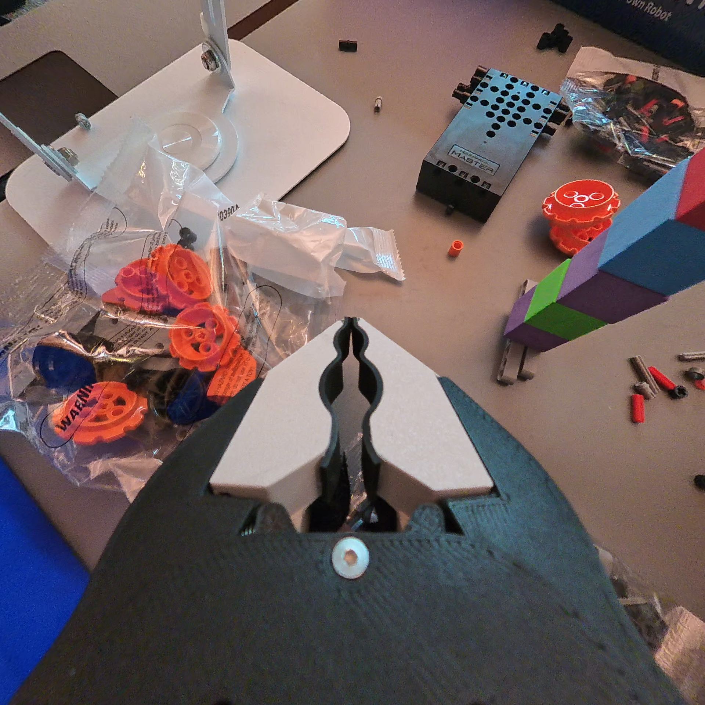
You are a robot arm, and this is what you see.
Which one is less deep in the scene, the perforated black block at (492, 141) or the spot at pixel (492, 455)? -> spot at pixel (492, 455)
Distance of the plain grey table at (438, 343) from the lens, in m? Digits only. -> 0.19
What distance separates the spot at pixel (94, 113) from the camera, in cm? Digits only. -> 24
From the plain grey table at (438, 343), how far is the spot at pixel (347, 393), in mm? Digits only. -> 65
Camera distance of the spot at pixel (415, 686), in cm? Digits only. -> 4
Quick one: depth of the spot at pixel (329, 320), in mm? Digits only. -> 191
